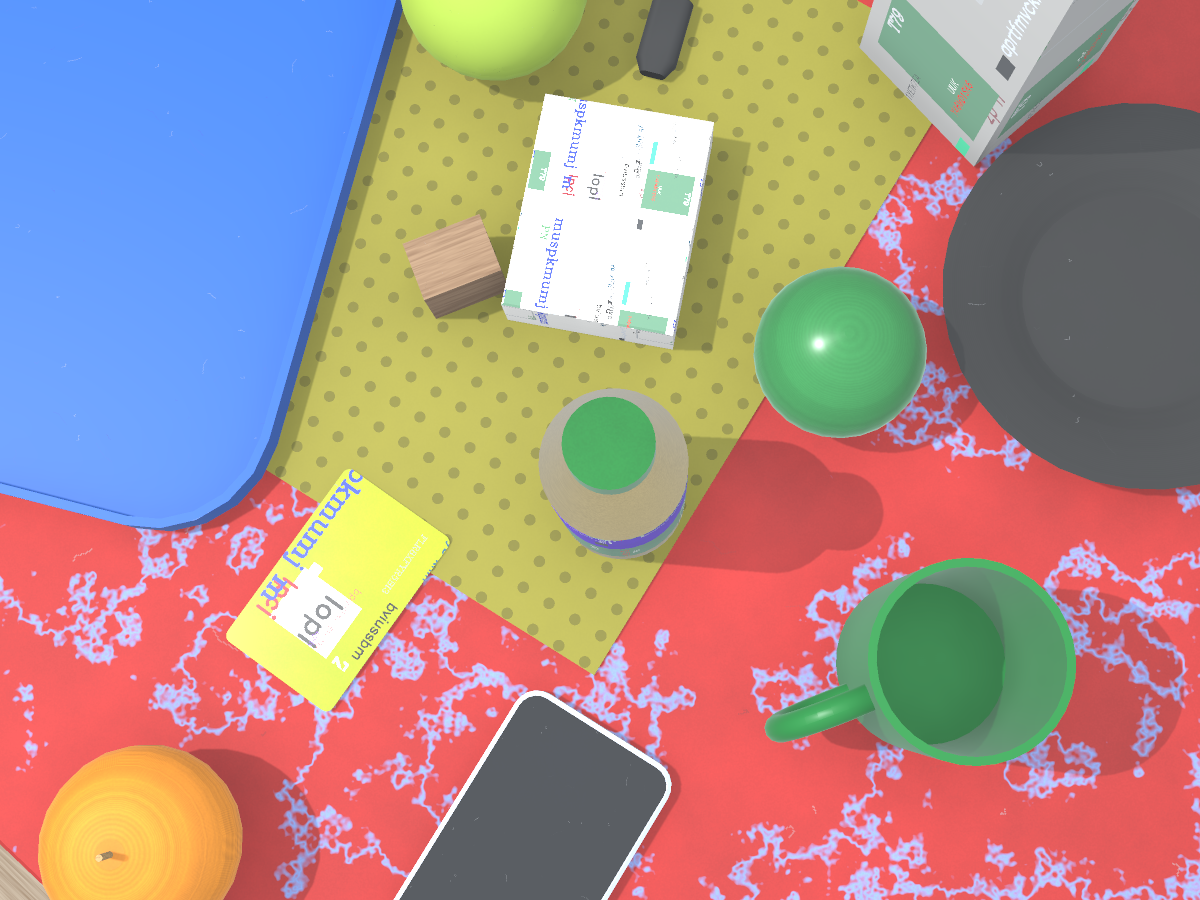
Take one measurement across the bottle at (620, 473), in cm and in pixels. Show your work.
Real size ≈ 5.1 cm
Opposite edges: (539, 468), (687, 478)
Size in the image = √((687 - 539)² + (478 - 468)²) = 148 px
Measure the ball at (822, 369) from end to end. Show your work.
Real size ≈ 6.5 cm
Opposite edges: (779, 413), (900, 291)
Size in the image = √((900 - 779)² + (413 - 291)²) = 172 px
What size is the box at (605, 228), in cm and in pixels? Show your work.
Real size ≈ 9.3 cm
Opposite edges: (585, 333), (628, 108)
Size in the image = √((628 - 585)² + (333 - 108)²) = 229 px
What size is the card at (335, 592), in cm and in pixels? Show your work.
Real size ≈ 8.5 cm
Opposite edges: (276, 675), (400, 504)
Size in the image = √((400 - 276)² + (675 - 504)²) = 211 px
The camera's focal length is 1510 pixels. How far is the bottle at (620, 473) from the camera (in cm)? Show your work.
Distance = focal length · real size / size in the image = 1510 · 5.1 / 148 = 52.0 cm
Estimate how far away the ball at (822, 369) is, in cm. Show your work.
Distance = focal length · real size / size in the image = 1510 · 6.5 / 172 = 57.1 cm
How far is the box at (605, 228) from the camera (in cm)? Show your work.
Distance = focal length · real size / size in the image = 1510 · 9.3 / 229 = 61.3 cm
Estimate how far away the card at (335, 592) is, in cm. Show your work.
Distance = focal length · real size / size in the image = 1510 · 8.5 / 211 = 60.8 cm
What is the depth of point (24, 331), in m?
0.636
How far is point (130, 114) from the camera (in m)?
0.648
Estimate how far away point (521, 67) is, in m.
0.609
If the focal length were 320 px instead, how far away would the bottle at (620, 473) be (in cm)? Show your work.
Distance = focal length · real size / size in the image = 320 · 5.1 / 148 = 11.0 cm
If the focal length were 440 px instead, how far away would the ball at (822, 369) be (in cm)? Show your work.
Distance = focal length · real size / size in the image = 440 · 6.5 / 172 = 16.6 cm
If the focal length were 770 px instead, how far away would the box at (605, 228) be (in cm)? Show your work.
Distance = focal length · real size / size in the image = 770 · 9.3 / 229 = 31.3 cm
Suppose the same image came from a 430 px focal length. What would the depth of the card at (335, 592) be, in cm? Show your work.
Distance = focal length · real size / size in the image = 430 · 8.5 / 211 = 17.3 cm
